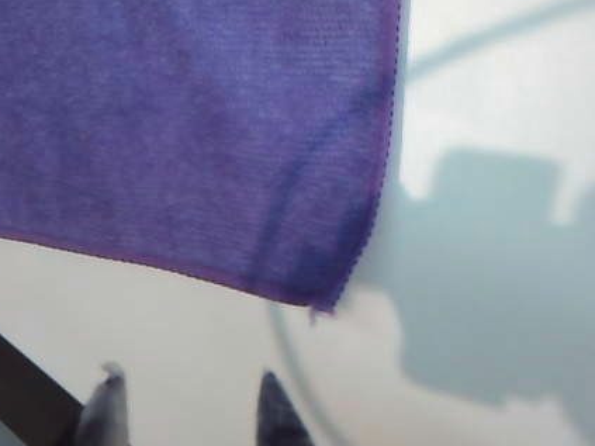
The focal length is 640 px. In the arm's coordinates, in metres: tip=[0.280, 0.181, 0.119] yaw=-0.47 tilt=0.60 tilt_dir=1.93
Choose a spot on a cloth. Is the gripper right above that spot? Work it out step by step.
Cloth: pixel (80, 20)
Going straight down, the gripper lands at: (363, 231)
Error right in the image ≈ -0.092 m
Error up in the image ≈ 0.053 m
Image right, in the arm's axes = (cos(yaw), sin(yaw)) = (cos(-0.47), sin(-0.47)) = (0.892, -0.453)
Image up, in the arm's axes = (-sin(yaw), cos(yaw)) = (0.453, 0.892)
Move = error right × image right + error up × image up = -0.092 × (0.892, -0.453) + 0.053 × (0.453, 0.892) = (-0.058, 0.089) m
New position = tip + move = (0.280, 0.181) + (-0.058, 0.089) = (0.222, 0.270) m
Length of the move = √((-0.058)² + 0.089²) = 0.106 m
Lined up (within 0.02 m)? 0.106 ≥ 0.02, so no
